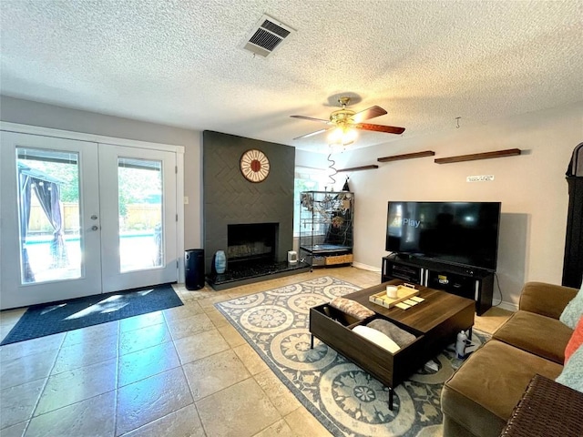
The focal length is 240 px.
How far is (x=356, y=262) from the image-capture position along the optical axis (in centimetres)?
499

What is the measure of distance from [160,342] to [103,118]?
115 inches

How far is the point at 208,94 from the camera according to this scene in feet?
8.07

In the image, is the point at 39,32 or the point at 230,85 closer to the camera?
the point at 39,32

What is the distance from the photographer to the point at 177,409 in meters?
1.50

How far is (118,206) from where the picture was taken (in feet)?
10.7

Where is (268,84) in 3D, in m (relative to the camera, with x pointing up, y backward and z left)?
(1.26, -2.22, 0.22)

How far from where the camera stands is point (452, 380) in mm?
1209

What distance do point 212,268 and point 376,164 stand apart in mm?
3560

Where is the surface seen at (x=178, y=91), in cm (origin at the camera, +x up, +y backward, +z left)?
(129, -241, 114)

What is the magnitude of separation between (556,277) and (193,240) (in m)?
4.77

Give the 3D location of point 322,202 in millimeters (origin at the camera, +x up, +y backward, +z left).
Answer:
(330, -4898, -651)

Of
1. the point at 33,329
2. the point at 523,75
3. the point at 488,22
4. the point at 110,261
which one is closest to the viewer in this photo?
the point at 488,22

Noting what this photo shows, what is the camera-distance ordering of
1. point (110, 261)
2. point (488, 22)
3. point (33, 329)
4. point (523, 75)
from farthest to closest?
point (110, 261) > point (33, 329) > point (523, 75) > point (488, 22)

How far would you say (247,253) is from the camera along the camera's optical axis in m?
4.55

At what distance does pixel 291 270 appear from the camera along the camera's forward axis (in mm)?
4219

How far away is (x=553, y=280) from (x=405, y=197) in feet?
6.71

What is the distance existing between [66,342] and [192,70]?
2687 mm

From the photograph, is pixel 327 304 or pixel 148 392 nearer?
pixel 148 392

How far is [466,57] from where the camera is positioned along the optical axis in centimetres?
177

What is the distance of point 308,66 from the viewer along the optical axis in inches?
75.6

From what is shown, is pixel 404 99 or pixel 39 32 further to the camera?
pixel 404 99

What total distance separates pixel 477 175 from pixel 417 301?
88.9 inches
